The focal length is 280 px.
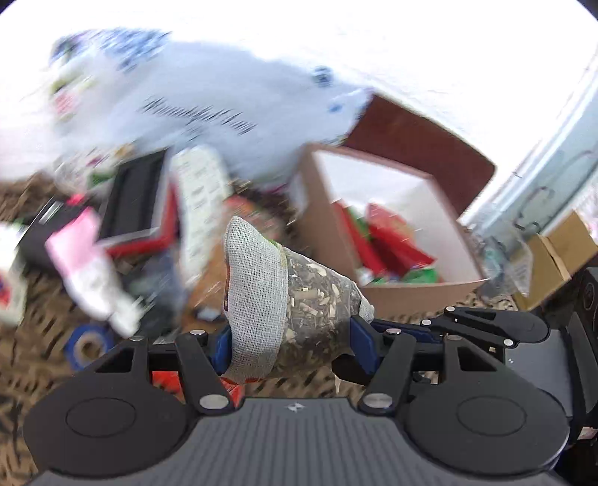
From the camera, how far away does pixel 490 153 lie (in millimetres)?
599

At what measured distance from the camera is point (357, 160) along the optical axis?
0.477 m

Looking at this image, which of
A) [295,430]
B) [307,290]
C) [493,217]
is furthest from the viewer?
[493,217]

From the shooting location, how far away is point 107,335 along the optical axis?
0.240 metres

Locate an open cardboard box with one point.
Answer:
(378, 299)

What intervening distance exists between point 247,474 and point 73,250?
316 millimetres

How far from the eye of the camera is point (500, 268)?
1.823 ft

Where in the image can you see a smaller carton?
[557,251]

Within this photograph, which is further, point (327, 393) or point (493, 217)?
point (493, 217)

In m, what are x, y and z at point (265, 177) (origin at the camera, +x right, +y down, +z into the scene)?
(-0.051, -0.131, 0.475)

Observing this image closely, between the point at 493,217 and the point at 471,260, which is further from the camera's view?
the point at 493,217

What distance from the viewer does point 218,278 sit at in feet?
1.046

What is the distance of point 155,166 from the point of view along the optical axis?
31.1 centimetres

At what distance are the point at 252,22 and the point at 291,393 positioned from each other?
0.474 m

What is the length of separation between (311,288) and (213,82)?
1.075 feet

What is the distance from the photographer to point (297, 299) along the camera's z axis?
122 mm

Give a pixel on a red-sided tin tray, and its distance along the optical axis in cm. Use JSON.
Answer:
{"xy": [138, 202], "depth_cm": 29.2}

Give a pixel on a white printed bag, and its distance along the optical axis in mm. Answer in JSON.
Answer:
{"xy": [209, 105], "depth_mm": 339}

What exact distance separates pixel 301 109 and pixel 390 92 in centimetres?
17.8

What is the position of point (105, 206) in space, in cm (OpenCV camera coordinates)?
(-24.3, -5.9, 29.2)

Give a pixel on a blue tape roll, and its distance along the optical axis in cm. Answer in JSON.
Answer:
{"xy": [88, 342], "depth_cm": 23.6}

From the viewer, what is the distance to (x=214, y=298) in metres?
0.306
